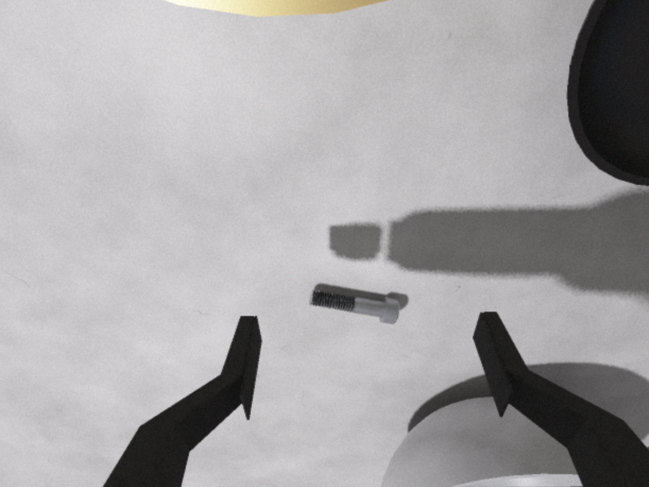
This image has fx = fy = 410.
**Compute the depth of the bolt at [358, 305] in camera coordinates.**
19.1 centimeters

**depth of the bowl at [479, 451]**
19.1 centimeters

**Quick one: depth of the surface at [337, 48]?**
13.1 centimeters

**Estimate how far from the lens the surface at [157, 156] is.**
15.6 centimeters

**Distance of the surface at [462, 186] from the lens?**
16.1 centimeters

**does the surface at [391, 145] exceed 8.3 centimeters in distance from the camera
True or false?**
true

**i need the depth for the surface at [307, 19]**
12.6 centimeters

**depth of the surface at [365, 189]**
16.3 centimeters

